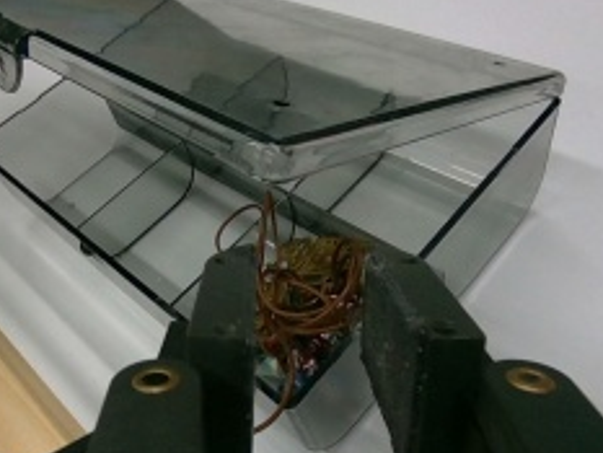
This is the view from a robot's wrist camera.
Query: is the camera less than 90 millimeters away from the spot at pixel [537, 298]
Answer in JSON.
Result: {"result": false}
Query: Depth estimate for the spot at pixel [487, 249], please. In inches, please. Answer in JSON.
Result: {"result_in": 7.3}
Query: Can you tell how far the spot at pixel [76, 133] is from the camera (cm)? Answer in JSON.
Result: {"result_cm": 25.3}
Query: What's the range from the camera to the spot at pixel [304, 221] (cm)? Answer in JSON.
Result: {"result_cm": 20.0}
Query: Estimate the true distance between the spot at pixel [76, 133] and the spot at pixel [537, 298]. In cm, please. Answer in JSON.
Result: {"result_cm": 20.2}
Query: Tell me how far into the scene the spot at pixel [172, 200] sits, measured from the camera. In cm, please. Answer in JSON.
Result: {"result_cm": 23.6}
